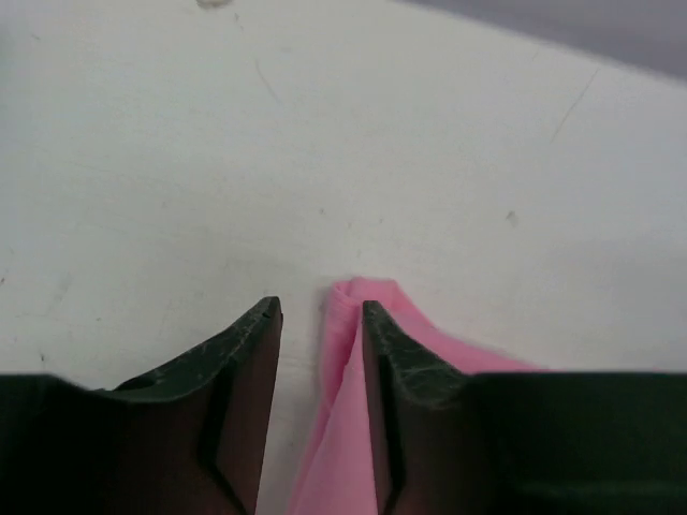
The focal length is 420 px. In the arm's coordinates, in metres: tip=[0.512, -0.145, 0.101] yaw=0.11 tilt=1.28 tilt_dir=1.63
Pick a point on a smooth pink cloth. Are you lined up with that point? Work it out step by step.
Smooth pink cloth: pixel (335, 483)
Spot straight below the gripper: (301, 350)
Gap right in the picture ~ 0.016 m
Gap up in the picture ~ -0.062 m
Picture right, in the arm's axes = (cos(yaw), sin(yaw)) = (cos(0.11), sin(0.11)) = (0.994, 0.110)
Picture up, in the arm's axes = (-sin(yaw), cos(yaw)) = (-0.110, 0.994)
Move = gap right * picture right + gap up * picture up = 0.016 * (0.994, 0.110) + (-0.062) * (-0.110, 0.994) = (0.023, -0.060) m
Target = tip + move = (0.512, -0.145) + (0.023, -0.060) = (0.535, -0.205) m
Distance to move = sqrt(0.023**2 + (-0.060)**2) = 0.064 m
Lined up (within 0.02 m)? 0.064 >= 0.02, so no
